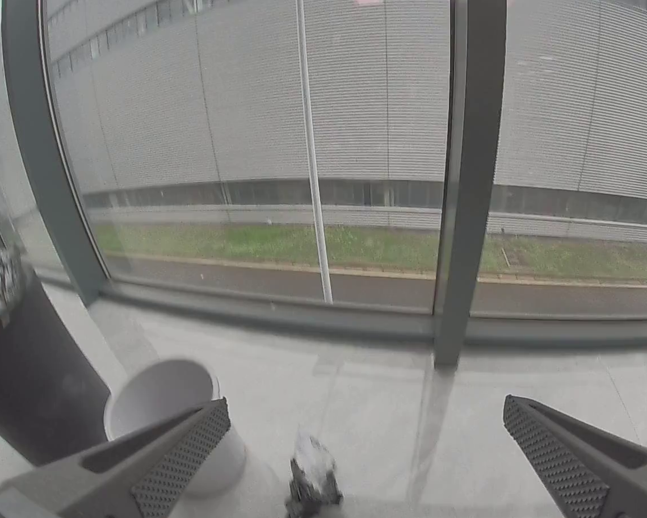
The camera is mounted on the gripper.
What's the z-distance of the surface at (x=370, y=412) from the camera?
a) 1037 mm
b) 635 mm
b)
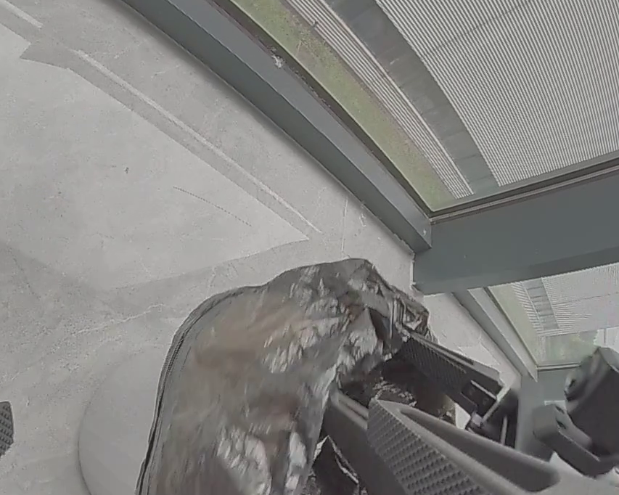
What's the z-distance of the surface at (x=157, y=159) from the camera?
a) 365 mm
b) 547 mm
a)
